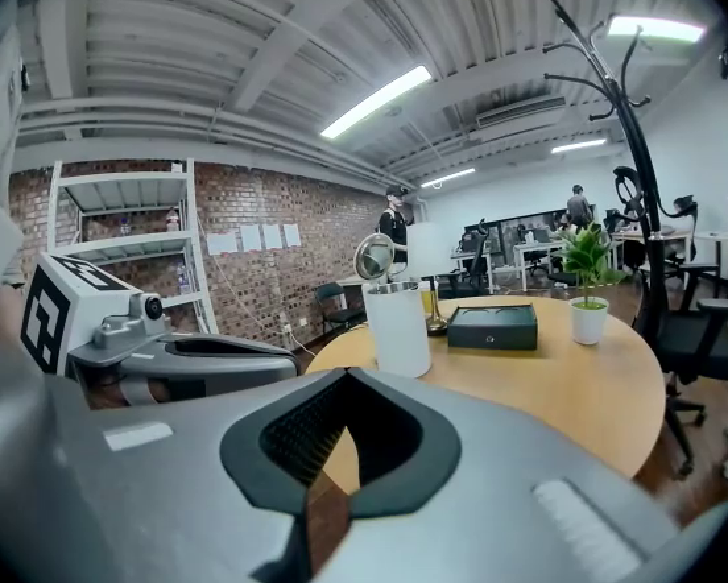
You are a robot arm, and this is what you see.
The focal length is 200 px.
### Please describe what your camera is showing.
Past a grey gripper with dark jaws, I see a wooden table holding a white cylinder, a lamp, a dark box and a potted plant, in an office with a brick wall, shelves, desks and people in the background.

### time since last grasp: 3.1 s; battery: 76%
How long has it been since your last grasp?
3.1 seconds

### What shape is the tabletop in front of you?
The tabletop is round.

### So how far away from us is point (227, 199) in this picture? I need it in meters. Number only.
1.74

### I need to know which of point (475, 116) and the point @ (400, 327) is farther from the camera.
point (475, 116)

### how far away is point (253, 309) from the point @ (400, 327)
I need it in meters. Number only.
2.02

